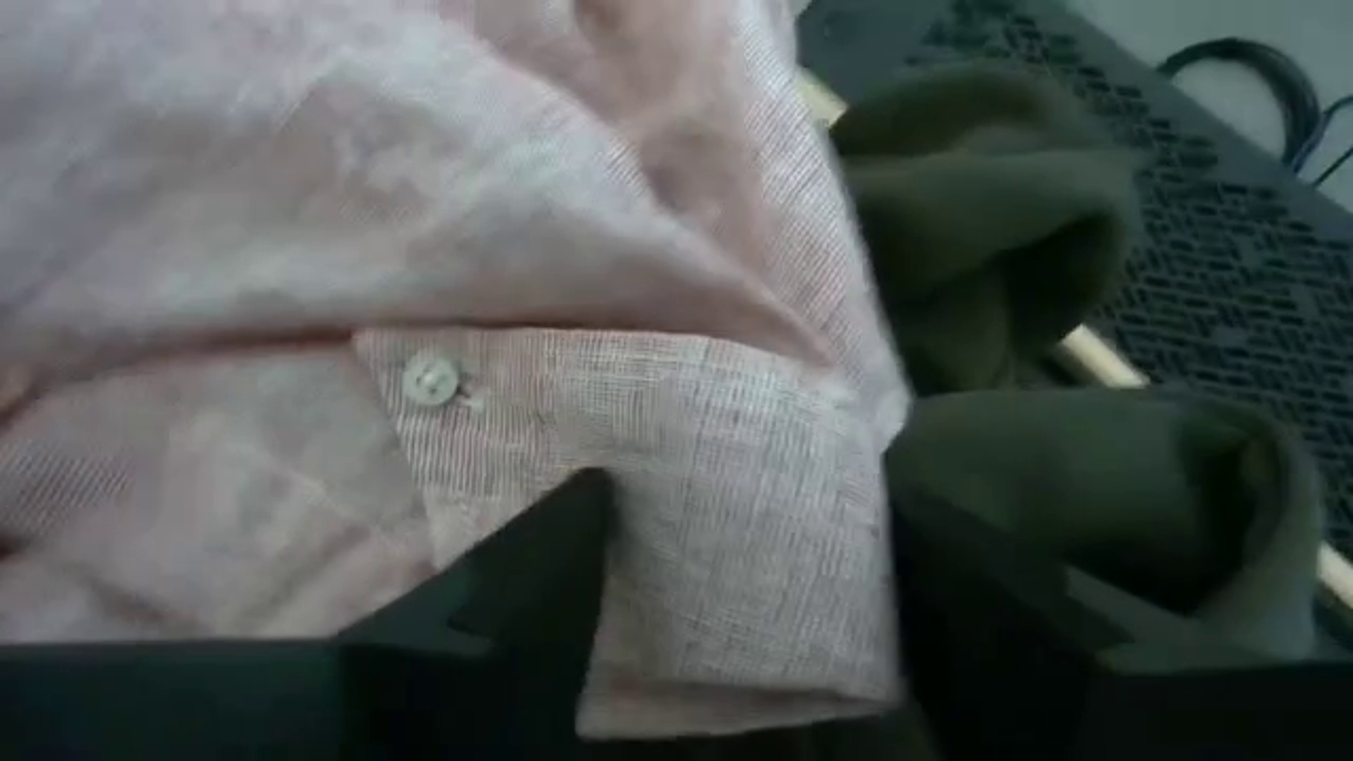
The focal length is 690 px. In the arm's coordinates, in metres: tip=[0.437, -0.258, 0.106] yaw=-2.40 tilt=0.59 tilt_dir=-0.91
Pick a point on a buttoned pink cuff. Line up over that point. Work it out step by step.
Buttoned pink cuff: pixel (637, 476)
Where the gripper would land: (744, 502)
Gap right in the picture ≈ -0.017 m
Gap up in the picture ≈ 0.002 m
Picture right, in the arm's axes = (cos(yaw), sin(yaw)) = (cos(-2.40), sin(-2.40)) = (-0.737, -0.675)
Picture up, in the arm's axes = (-sin(yaw), cos(yaw)) = (0.675, -0.737)
Move = gap right × picture right + gap up × picture up = -0.017 × (-0.737, -0.675) + 0.002 × (0.675, -0.737) = (0.014, 0.010) m
Target = tip + move = (0.437, -0.258) + (0.014, 0.010) = (0.451, -0.248) m
Length of the move = √(0.014² + 0.010²) = 0.017 m
Already lined up (within 0.02 m)? 0.017 < 0.02, so yes
